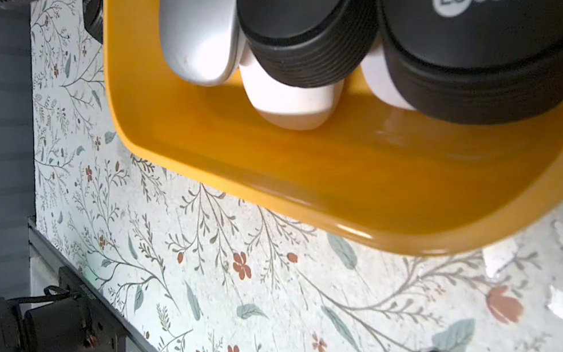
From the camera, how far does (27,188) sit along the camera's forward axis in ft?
2.175

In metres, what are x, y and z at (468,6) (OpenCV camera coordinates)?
(0.048, -0.041, 0.100)

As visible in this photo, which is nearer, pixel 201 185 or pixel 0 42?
pixel 201 185

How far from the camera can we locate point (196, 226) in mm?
299

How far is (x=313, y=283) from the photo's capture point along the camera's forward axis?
22.0cm

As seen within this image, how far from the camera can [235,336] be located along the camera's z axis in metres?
0.275

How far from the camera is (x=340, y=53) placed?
13.6 cm

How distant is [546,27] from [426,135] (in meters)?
0.073

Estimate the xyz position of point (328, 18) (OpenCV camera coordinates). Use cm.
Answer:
(1.5, -4.9, 12.7)

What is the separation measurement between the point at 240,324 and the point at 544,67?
9.06 inches

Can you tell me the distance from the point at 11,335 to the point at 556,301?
474mm

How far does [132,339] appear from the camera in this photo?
0.402m

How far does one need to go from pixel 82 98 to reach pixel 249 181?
38.5 cm

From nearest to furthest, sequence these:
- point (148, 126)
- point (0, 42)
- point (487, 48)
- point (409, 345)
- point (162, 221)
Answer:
point (487, 48), point (409, 345), point (148, 126), point (162, 221), point (0, 42)

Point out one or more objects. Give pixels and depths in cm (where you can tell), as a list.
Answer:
- bench (325, 349): 21.9 cm
- storage box (384, 182)

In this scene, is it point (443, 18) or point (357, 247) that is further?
point (357, 247)

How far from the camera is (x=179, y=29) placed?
0.180 m

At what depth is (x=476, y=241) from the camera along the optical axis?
94mm
